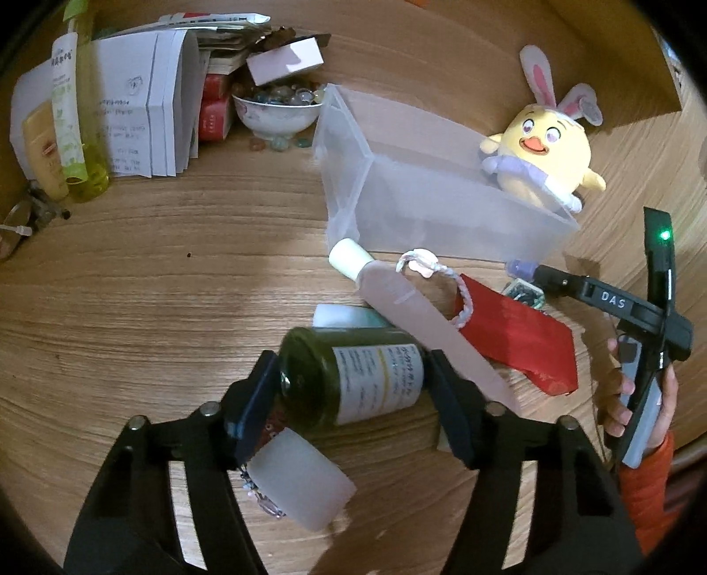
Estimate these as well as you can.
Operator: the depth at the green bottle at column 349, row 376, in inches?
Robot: around 4 in
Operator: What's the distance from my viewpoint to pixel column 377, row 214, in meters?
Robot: around 0.16 m
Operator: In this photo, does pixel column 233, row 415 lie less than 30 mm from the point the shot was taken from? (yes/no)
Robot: no
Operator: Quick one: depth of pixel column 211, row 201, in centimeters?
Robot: around 18 cm
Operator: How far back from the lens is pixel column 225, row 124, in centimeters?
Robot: around 21 cm
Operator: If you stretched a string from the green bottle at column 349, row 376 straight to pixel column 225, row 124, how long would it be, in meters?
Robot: around 0.26 m
